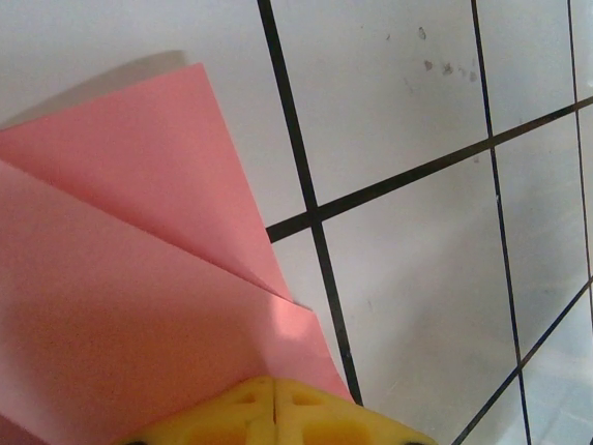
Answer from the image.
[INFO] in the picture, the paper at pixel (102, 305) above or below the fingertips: Above
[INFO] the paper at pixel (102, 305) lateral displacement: Left 3.0 cm
